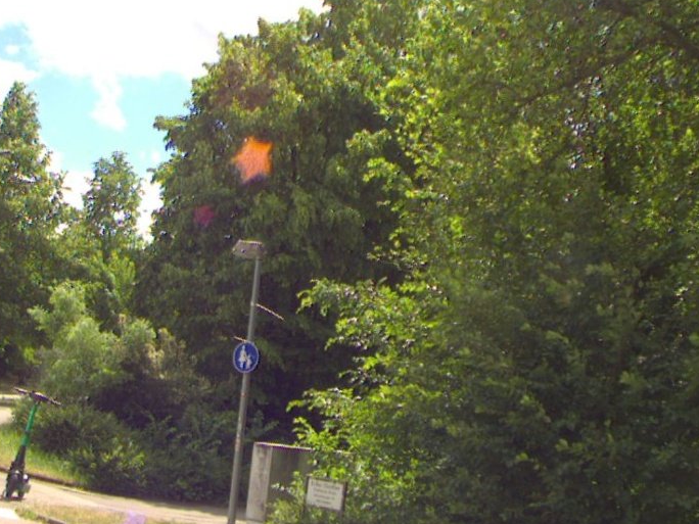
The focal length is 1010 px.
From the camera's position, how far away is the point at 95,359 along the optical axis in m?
19.8

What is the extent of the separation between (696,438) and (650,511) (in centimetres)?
79

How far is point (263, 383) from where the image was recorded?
2363 centimetres

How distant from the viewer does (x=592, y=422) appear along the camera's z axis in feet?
27.8

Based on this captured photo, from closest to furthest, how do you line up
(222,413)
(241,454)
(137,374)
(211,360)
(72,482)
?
(72,482) < (137,374) < (241,454) < (222,413) < (211,360)

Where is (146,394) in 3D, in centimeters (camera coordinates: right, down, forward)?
(-416, 261, 2033)

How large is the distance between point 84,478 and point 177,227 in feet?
26.8

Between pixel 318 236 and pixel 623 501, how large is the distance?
596 inches

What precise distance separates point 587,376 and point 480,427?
0.94 metres

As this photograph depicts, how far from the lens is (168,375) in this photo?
19.9m

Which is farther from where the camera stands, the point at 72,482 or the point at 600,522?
the point at 72,482

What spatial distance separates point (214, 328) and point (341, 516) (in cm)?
1261

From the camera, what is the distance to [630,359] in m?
8.54

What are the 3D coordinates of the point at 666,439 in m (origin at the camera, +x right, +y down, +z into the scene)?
(2.37, 1.33, 8.25)

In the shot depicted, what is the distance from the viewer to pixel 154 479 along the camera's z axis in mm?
18768

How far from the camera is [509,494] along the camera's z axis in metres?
8.57

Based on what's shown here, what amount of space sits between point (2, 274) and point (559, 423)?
20240 millimetres

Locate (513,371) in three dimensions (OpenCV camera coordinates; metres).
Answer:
(1.21, 0.82, 8.05)

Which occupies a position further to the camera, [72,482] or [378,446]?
[72,482]

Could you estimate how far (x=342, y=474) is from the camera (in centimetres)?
1337

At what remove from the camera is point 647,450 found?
8.03 meters

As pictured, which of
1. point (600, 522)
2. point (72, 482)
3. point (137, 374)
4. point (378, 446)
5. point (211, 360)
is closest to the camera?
point (600, 522)
